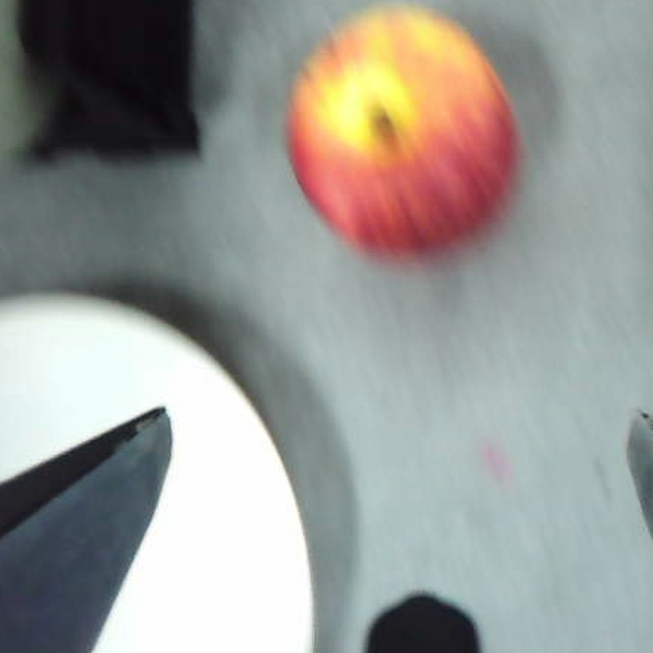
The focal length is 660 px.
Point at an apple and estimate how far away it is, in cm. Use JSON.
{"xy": [403, 128], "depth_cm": 19.4}
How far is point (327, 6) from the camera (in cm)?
27.4
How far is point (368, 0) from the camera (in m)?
0.271
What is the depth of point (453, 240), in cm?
20.6
